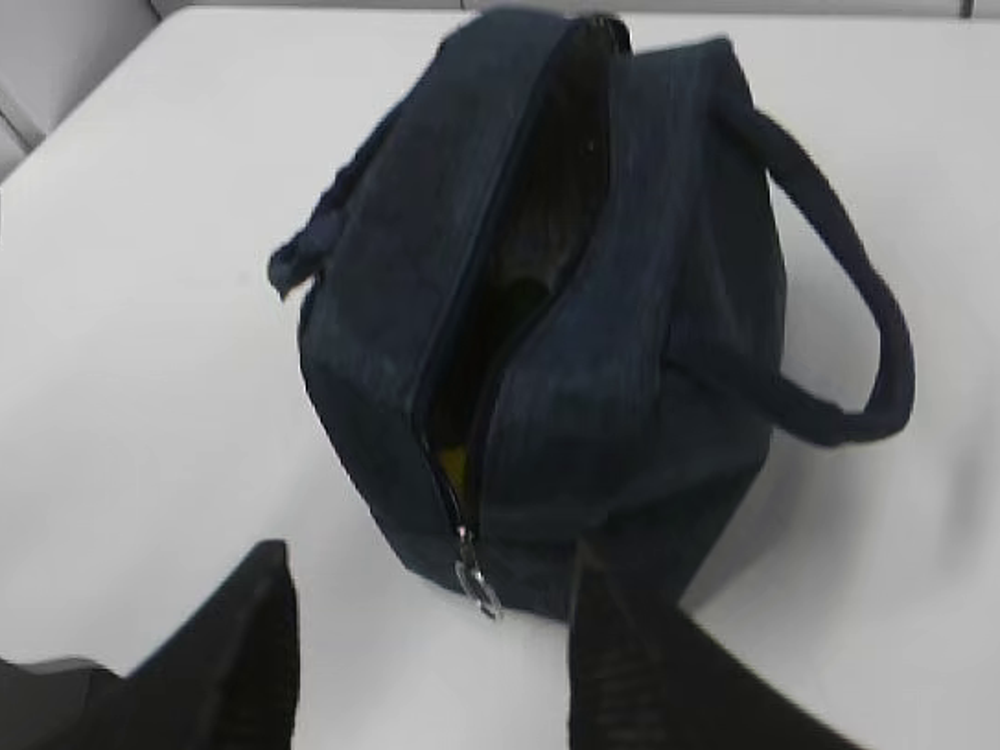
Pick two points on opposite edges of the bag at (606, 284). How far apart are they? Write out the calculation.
Physical span ~ 20.2 cm
Edges: (346, 468), (799, 149)
Span in the image = sqrt((799 - 346)**2 + (468 - 149)**2) = 554 px
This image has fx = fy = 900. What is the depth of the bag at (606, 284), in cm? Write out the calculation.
Depth = focal length * physical span / span in the image = 900 * 20.2 / 554 = 32.8 cm
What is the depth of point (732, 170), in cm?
33.0
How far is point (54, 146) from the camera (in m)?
0.883
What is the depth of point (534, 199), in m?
0.317
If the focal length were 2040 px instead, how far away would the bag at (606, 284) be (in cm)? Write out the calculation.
Depth = focal length * physical span / span in the image = 2040 * 20.2 / 554 = 74.4 cm
